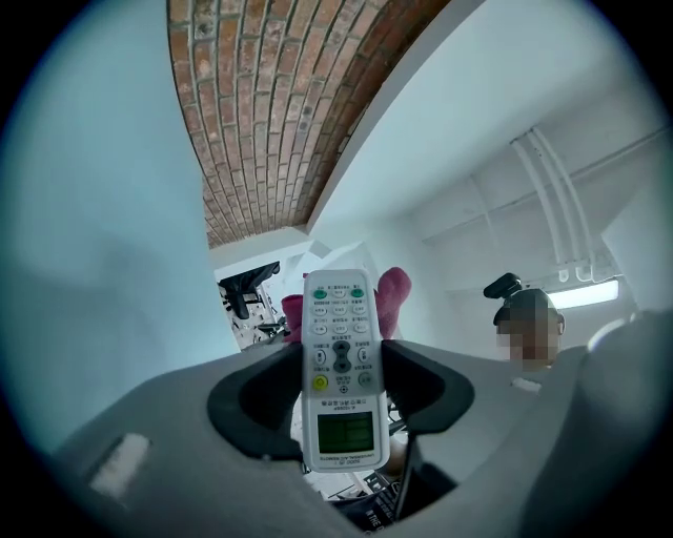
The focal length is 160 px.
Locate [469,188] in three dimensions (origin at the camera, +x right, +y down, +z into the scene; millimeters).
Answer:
(1602, -939, 1512)

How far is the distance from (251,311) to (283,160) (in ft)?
12.121

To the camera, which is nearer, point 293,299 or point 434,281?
point 293,299

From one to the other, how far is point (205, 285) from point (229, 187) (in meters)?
0.589

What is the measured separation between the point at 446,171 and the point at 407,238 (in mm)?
1194

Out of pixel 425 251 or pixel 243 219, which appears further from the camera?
pixel 425 251

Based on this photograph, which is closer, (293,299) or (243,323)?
(293,299)

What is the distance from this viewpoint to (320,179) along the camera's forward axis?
3.111ft

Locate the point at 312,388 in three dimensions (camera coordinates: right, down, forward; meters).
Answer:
(-0.014, 0.067, 0.073)

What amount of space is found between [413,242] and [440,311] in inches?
47.75

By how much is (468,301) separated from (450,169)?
6.964 feet

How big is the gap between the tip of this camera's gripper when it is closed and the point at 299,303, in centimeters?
4.8

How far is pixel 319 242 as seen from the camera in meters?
1.612

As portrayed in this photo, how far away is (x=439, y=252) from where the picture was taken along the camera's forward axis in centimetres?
238.1

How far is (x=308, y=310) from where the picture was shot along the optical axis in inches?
3.63

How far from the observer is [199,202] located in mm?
430

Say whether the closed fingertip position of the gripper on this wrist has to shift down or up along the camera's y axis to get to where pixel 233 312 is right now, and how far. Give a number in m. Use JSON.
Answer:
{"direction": "down", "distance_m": 0.620}

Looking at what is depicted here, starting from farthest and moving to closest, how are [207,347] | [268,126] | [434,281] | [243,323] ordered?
[243,323], [434,281], [268,126], [207,347]

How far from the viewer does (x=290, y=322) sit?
12.2 cm

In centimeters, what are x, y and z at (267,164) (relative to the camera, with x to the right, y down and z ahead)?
(-34.6, -48.7, 65.5)

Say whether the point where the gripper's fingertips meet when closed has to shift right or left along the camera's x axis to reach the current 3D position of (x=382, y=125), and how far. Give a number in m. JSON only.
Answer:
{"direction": "right", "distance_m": 0.165}

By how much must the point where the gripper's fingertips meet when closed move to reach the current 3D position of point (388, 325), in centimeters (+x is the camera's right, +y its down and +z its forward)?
(3.5, 0.0, 2.1)

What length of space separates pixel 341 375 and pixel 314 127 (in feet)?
2.664

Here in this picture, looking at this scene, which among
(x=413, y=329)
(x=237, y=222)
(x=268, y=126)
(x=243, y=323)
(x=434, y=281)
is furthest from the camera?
(x=243, y=323)

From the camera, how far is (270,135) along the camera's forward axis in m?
0.503

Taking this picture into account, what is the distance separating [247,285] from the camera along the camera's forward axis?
1.945 m

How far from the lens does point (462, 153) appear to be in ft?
2.885
